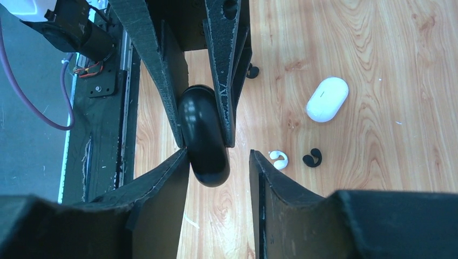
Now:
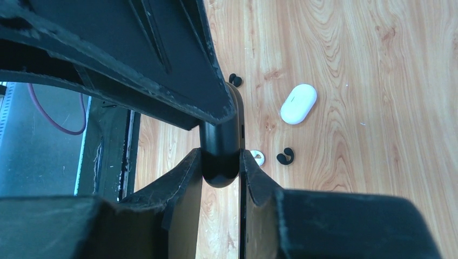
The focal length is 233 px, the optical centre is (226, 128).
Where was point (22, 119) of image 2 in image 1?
out of view
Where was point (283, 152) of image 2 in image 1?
[309, 153]
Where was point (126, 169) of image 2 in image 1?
[121, 170]
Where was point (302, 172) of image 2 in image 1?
[331, 175]
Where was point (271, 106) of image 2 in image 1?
[294, 100]
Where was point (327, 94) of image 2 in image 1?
[357, 89]
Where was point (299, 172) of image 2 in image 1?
[328, 175]
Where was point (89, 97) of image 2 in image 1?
[73, 85]
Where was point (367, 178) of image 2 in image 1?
[405, 183]
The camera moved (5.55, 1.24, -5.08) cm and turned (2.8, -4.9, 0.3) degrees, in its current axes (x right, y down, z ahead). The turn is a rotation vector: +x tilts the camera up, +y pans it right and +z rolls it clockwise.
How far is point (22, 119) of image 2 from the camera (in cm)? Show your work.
In image 1: out of view, so can't triangulate
Depth: about 65.5 cm
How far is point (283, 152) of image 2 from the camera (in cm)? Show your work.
In image 1: (309, 153)
Lens distortion: small
Corrected for the turn = (309, 153) rotated by (-2.8, 4.9, -0.3) degrees = (333, 165)
Shift in x = 333 - 283 = 50 px
Pixels from centre = 333 - 226 = 107 px
Depth = (focal length * move right - pixels from centre * move ahead) / shift = (233 * 5.55 - 107 * (-5.08)) / 50 = (1293.15 - (-543.56)) / 50 = 1836.71 / 50 = 36.7 cm
